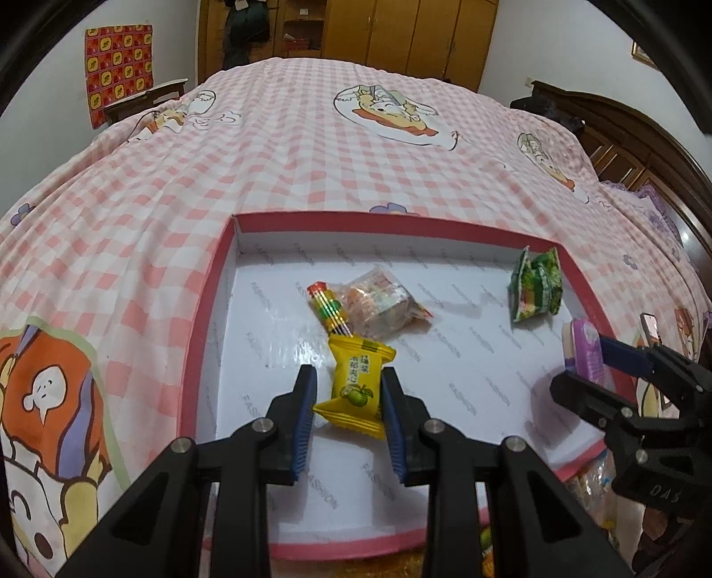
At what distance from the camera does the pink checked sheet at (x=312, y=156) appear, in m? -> About 0.282m.
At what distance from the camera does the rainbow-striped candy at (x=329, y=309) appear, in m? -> About 0.141m.
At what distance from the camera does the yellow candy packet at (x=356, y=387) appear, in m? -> About 0.102m.
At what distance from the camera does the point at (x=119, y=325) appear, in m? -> About 0.105m.
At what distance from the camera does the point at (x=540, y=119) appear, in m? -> About 0.727m.
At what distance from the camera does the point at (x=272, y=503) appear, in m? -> About 0.092m.
